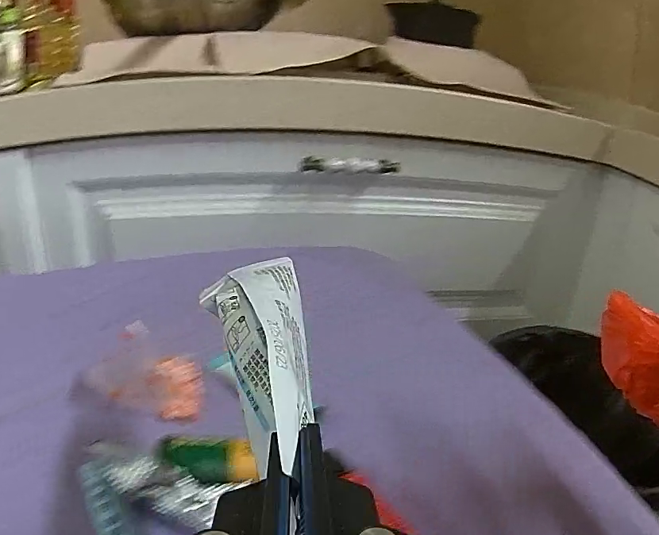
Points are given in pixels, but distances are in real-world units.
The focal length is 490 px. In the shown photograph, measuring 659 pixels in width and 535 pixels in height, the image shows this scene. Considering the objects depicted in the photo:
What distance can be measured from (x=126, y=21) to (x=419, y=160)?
51.4 centimetres

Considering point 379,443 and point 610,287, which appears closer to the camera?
point 379,443

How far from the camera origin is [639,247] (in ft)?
1.990

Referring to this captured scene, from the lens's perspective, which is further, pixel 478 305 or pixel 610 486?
pixel 478 305

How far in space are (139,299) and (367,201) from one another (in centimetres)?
33.0

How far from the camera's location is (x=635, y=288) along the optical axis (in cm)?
61.6

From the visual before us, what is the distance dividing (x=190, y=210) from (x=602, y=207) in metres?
0.606

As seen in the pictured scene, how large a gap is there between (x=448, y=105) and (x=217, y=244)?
0.333 meters

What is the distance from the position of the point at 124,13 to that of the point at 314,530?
0.806 m

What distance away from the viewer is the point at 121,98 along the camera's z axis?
0.481m

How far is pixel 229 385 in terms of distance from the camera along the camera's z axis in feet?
0.935

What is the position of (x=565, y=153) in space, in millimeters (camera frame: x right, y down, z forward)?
(335, -168, 622)

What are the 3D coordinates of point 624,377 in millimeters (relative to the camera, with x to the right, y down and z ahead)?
(125, 42, 174)

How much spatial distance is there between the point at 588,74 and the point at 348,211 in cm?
60.8

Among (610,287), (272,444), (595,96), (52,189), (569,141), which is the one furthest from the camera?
(595,96)

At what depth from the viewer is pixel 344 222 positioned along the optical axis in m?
0.620

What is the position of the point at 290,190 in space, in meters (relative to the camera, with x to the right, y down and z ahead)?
(-0.046, -0.095, 0.588)

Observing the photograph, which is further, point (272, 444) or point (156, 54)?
point (156, 54)

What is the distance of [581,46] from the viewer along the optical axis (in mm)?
808

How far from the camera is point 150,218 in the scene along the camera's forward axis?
56.3 cm

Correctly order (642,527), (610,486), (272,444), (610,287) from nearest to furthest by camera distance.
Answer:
(272,444)
(642,527)
(610,486)
(610,287)

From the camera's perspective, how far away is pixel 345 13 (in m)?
1.011

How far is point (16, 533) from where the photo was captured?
16.4cm
